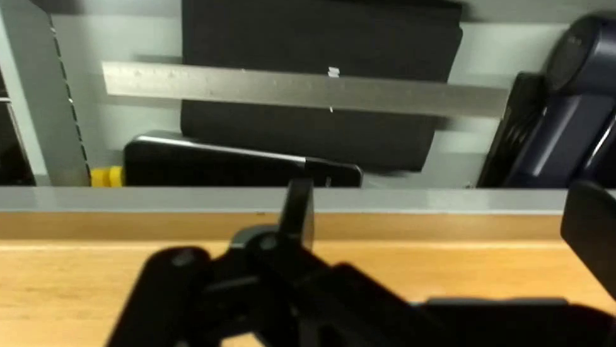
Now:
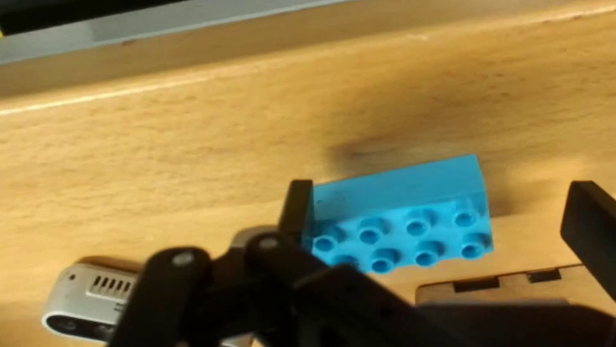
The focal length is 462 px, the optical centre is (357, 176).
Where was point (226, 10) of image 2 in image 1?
[314, 203]
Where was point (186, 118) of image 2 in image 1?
hidden
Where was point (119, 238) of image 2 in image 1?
hidden
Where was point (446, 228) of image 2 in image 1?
out of view
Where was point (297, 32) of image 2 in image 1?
[364, 231]
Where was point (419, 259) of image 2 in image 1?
out of view
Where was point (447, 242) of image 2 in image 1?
out of view
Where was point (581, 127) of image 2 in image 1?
hidden
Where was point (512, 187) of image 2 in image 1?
hidden
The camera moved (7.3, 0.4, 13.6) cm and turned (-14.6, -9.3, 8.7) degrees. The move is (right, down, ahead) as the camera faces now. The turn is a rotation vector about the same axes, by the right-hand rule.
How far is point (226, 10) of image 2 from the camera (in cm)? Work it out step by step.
Same point in image 1: (314, 203)
Lens distortion: small
Corrected for the turn = (314, 203) rotated by (14.6, 9.3, -8.7) degrees = (385, 85)
Parallax in x = 385 - 226 = 159 px
Pixels from centre = 385 - 357 = 28 px
Depth = (focal length * move right - pixels from centre * move ahead) / parallax = (462 * 7.3 - 28 * 13.6) / 159 = (3372.6 - 380.8) / 159 = 2991.8 / 159 = 18.8 cm
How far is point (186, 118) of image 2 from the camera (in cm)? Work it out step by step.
Same point in image 1: hidden, so can't triangulate
Estimated depth ~ 16.0 cm
